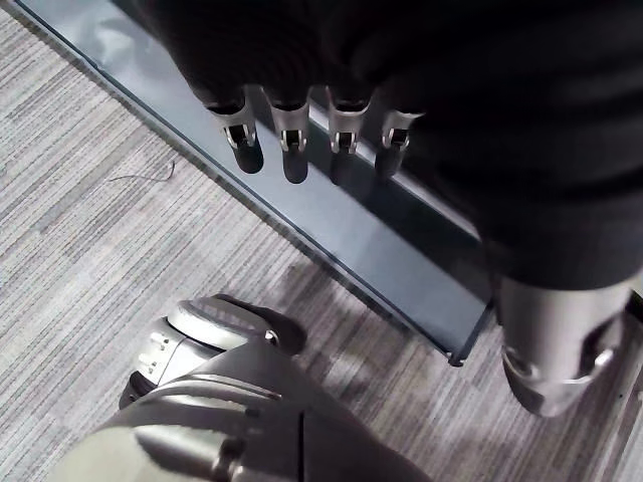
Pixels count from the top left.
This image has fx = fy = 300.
[INFO] closer to camera (the spot at [540, 400] vs the spot at [616, 442]): The spot at [540, 400].
[INFO] shallower of the spot at [99, 257] and the spot at [625, 327]: The spot at [99, 257].
[INFO] the spot at [41, 412] minus the spot at [543, 317] depth: 39.1cm.
[INFO] the spot at [188, 239] camera depth: 55.5cm.
